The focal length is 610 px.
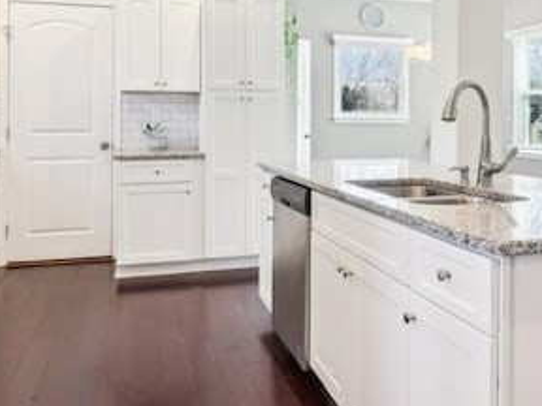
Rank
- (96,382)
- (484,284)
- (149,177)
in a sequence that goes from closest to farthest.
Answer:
(484,284) < (96,382) < (149,177)

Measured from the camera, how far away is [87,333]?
3.51 m

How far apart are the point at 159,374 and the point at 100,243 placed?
7.89ft

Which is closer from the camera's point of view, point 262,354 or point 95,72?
point 262,354

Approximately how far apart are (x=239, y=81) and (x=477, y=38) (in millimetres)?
1950

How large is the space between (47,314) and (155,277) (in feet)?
3.09

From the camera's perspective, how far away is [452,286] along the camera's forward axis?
1.52 m

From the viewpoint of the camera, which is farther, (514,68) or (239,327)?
(514,68)

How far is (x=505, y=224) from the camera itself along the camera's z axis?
1511mm

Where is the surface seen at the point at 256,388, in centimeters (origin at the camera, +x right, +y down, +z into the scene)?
(-5, 80, 278)

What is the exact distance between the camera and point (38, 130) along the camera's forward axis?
4929 mm

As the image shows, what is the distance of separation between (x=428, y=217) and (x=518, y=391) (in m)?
0.48

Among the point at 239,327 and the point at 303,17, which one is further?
the point at 303,17

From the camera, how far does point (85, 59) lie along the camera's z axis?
4.92m

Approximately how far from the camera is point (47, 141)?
4.96m

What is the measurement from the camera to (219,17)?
178 inches

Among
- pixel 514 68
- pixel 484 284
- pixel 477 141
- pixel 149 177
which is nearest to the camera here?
pixel 484 284

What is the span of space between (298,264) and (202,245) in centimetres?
198

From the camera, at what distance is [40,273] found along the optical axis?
15.7ft

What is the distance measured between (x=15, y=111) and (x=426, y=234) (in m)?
4.11

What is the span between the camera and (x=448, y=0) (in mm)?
3305

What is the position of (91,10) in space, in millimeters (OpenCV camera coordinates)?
(-1451, -1576, 4902)

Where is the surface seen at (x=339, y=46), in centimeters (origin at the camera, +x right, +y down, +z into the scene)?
(88, -201, 750)
